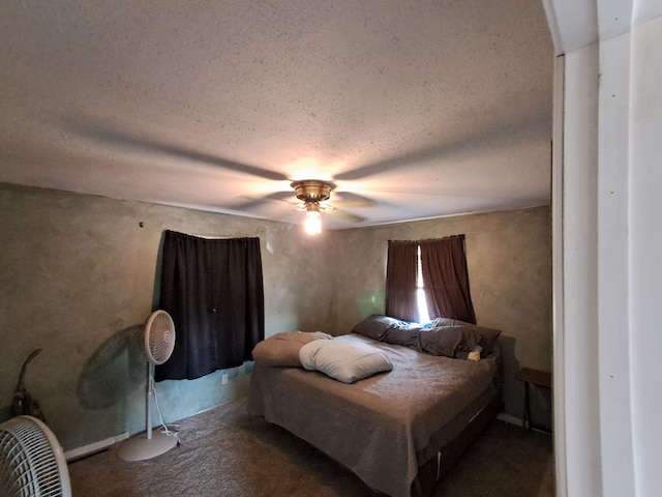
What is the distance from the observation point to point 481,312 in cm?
333

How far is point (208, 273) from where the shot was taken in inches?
128

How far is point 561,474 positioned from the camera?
1.23 feet

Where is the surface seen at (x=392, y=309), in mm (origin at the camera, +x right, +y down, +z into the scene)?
(851, 837, 4039)

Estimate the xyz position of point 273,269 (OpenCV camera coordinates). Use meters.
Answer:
(-0.78, 0.29, 3.97)

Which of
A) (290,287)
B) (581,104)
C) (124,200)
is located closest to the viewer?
(581,104)

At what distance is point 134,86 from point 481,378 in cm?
310

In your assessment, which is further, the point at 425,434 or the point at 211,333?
the point at 211,333

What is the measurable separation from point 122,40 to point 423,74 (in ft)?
2.96

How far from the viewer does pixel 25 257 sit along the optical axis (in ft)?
7.64

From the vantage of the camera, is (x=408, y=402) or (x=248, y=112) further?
(x=408, y=402)

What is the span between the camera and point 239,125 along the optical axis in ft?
4.22

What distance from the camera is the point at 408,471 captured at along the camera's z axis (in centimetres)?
173

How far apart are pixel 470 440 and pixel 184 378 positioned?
275cm

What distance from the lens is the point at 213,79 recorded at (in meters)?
0.98

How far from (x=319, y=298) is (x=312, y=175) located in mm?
2930

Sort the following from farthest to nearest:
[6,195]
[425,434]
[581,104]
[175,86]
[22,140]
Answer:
1. [6,195]
2. [425,434]
3. [22,140]
4. [175,86]
5. [581,104]

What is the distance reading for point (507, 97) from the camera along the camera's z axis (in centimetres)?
109

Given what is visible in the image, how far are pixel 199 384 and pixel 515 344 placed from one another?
346 centimetres

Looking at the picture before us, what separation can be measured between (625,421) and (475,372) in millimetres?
2640

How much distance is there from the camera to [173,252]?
299 centimetres

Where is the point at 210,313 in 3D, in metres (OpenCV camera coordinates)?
(-1.34, 0.72, 3.24)

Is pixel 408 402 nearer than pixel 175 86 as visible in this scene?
No
